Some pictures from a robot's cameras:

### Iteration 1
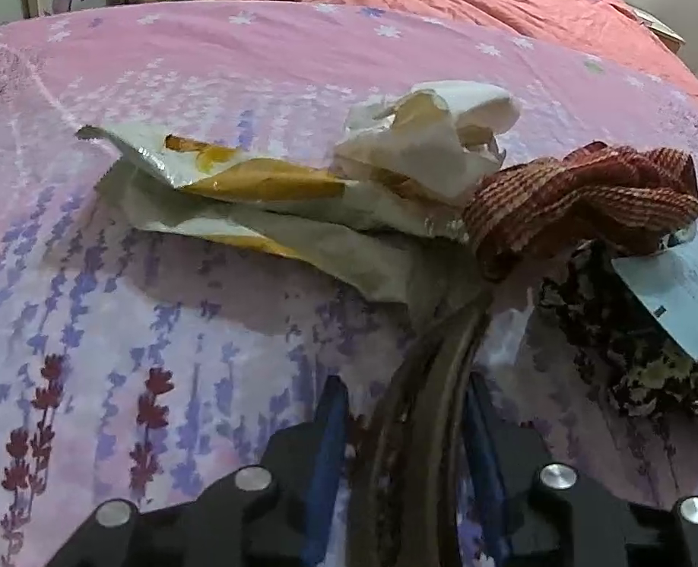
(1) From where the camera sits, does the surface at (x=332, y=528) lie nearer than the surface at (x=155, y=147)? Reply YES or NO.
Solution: YES

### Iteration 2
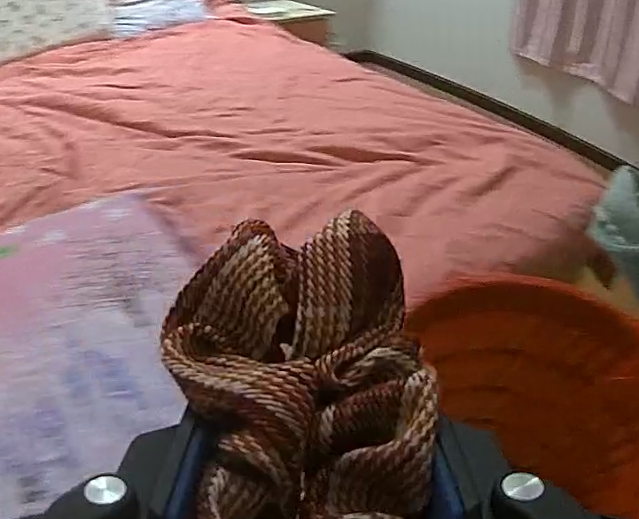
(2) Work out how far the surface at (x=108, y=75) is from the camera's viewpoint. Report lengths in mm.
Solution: 1530
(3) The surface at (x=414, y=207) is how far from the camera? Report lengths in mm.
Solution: 981
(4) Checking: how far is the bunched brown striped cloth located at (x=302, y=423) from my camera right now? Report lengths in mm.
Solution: 95
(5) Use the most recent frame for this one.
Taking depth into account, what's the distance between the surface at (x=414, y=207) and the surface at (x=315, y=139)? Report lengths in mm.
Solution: 332
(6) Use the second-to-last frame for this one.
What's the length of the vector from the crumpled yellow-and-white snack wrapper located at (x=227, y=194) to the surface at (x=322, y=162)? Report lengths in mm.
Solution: 60

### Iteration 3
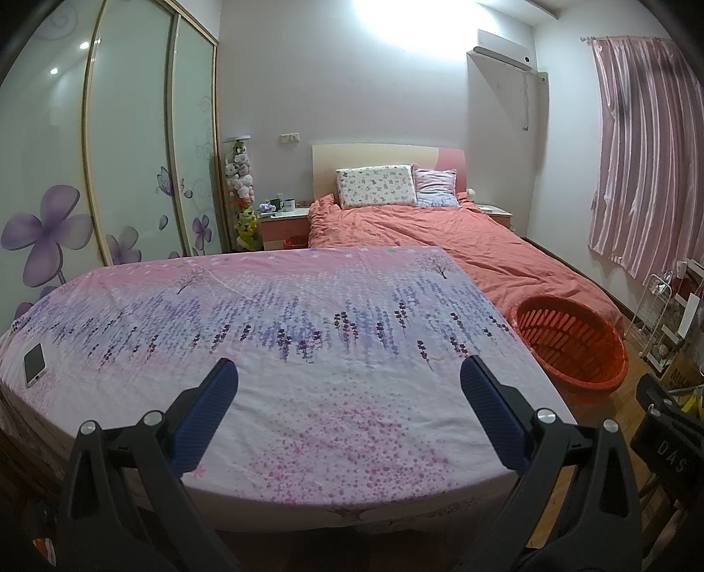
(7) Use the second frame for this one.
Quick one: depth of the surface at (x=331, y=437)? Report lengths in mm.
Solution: 98
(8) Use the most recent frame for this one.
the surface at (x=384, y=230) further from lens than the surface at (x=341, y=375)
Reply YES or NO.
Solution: YES
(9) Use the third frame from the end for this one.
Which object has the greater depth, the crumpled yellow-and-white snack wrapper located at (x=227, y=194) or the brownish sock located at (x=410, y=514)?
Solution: crumpled yellow-and-white snack wrapper
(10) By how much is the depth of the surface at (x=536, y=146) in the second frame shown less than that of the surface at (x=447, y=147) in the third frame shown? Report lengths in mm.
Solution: 1004
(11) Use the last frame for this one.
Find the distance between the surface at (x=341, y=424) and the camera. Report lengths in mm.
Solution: 246
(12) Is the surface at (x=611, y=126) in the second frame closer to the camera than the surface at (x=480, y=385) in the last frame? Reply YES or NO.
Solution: NO
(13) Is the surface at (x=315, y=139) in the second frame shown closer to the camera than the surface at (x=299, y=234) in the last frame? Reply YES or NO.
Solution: YES
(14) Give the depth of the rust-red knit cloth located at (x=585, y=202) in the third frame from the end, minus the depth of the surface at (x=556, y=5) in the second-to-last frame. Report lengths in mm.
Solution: -1963
